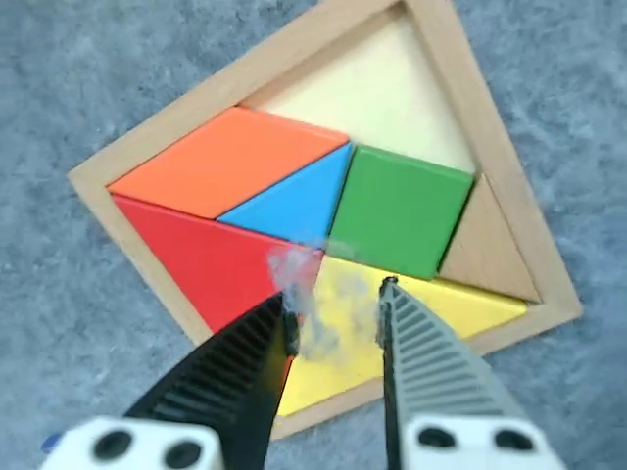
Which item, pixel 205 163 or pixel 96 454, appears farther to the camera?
pixel 205 163

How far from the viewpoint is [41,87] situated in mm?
134

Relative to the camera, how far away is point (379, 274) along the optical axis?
13.8cm

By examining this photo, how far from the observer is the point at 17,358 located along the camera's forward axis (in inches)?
6.72

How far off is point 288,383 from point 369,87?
10.2cm

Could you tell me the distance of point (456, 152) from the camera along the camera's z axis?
13.0cm

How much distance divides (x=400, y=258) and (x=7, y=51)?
0.133m

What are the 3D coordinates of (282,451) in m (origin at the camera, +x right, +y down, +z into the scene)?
(-0.012, 0.087, 0.179)

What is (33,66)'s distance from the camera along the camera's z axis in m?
0.131

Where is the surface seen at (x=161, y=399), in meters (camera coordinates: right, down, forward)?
(-0.030, 0.032, 0.086)

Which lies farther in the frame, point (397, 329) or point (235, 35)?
point (235, 35)

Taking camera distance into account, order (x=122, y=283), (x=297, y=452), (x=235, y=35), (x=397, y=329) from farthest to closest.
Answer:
1. (x=297, y=452)
2. (x=122, y=283)
3. (x=235, y=35)
4. (x=397, y=329)

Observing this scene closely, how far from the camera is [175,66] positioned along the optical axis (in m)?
0.130

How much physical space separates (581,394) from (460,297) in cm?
6.5

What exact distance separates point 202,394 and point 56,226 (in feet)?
0.314

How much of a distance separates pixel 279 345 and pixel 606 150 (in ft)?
0.357

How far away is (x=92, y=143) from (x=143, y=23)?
0.131 ft

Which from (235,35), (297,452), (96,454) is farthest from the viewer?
(297,452)

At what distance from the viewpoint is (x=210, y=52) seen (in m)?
0.128

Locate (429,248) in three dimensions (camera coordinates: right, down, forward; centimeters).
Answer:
(3.5, 0.4, 13.5)

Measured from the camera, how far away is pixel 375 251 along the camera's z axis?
13.6cm

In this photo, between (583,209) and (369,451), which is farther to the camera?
(369,451)

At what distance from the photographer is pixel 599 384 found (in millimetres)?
157
